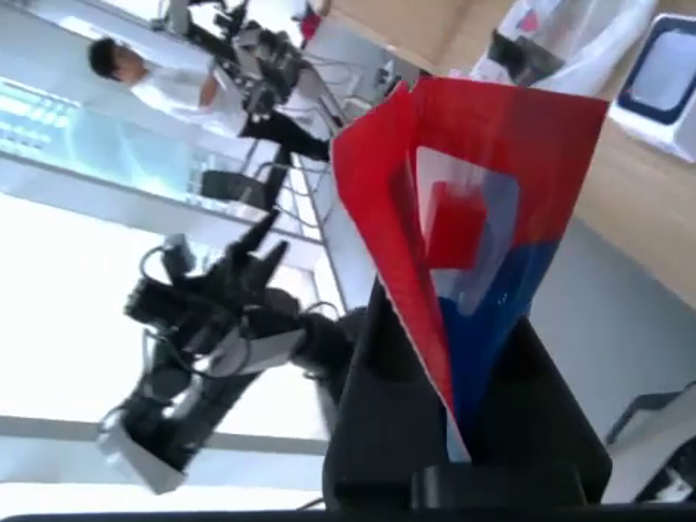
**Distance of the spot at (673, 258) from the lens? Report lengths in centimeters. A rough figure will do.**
43 centimeters

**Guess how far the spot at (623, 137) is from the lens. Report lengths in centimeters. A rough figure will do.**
52 centimeters

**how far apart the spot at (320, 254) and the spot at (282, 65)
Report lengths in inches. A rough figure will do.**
63 inches

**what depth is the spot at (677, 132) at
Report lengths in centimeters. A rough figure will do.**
40 centimeters

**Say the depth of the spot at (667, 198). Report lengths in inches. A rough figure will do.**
18 inches

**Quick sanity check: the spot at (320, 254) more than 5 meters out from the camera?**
No

